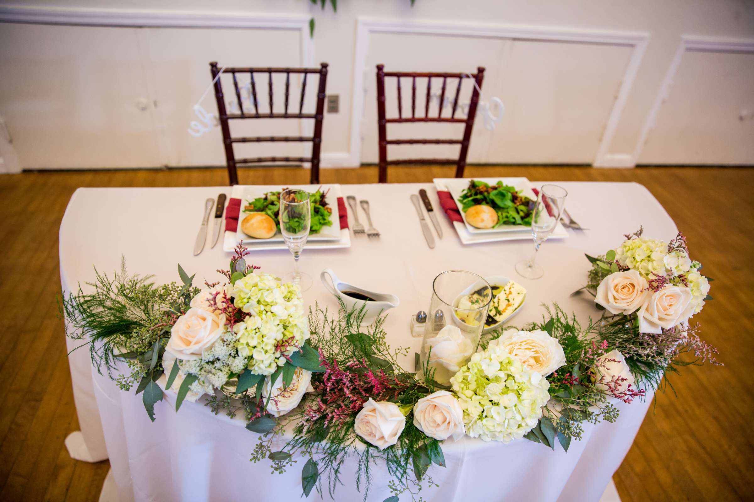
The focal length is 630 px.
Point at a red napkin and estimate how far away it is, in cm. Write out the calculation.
Location: (236, 212)
Endpoints: (225, 215), (347, 214)
Size in the image = √((347 − 225)² + (215 − 214)²) = 122 px
Real size ≈ 28.5 cm
Distance from the camera = focal length × real size / size in the image = 630 × 28.5 / 122 = 147.2 cm
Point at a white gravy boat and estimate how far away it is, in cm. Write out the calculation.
Location: (356, 302)
Endpoints: (319, 278), (388, 309)
Size in the image = √((388 − 319)² + (309 − 278)²) = 76 px
Real size ≈ 14.7 cm
Distance from the camera = focal length × real size / size in the image = 630 × 14.7 / 76 = 121.9 cm
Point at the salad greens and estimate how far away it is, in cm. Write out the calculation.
Location: (274, 209)
Endpoints: (247, 205), (332, 213)
Size in the image = √((332 − 247)² + (213 − 205)²) = 85 px
Real size ≈ 19.9 cm
Distance from the camera = focal length × real size / size in the image = 630 × 19.9 / 85 = 147.5 cm
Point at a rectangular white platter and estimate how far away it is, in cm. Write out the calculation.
Location: (495, 232)
Endpoints: (432, 180), (565, 238)
Size in the image = √((565 − 432)² + (238 − 180)²) = 145 px
Real size ≈ 34.6 cm
Distance from the camera = focal length × real size / size in the image = 630 × 34.6 / 145 = 150.3 cm
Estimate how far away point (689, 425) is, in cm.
193.0
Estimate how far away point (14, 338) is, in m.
2.004
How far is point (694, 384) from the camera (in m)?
2.069
